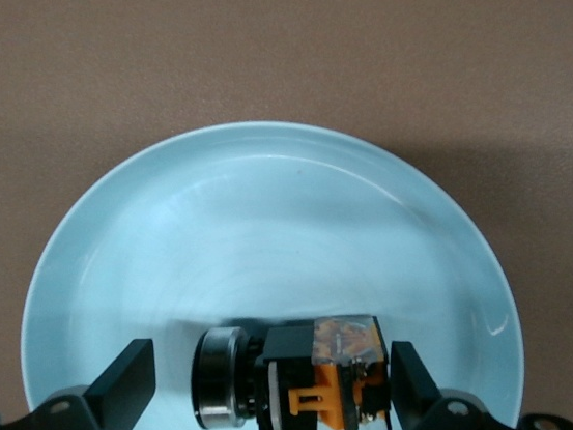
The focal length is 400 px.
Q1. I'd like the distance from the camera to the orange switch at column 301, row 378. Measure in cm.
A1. 13.1 centimetres

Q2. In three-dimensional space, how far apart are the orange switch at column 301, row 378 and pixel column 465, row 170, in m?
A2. 0.097 metres

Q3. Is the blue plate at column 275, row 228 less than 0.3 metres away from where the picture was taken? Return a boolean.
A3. true

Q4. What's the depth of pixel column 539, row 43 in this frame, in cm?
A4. 14.2 centimetres

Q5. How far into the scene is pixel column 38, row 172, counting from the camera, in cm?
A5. 16.4 centimetres

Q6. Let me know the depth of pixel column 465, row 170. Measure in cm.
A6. 15.1 centimetres

